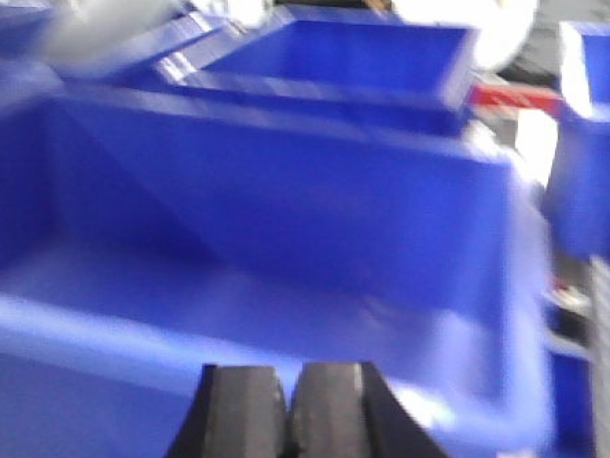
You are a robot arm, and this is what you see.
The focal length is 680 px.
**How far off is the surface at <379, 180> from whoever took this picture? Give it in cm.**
Maybe 59.0 cm.

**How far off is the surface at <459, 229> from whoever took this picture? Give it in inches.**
Its depth is about 23.0 in.

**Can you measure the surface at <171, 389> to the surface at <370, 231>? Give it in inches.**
It's about 12.7 in.

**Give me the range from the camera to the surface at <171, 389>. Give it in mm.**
It's 323 mm away.

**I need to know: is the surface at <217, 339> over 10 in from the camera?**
Yes

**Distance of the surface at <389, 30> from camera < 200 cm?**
Yes

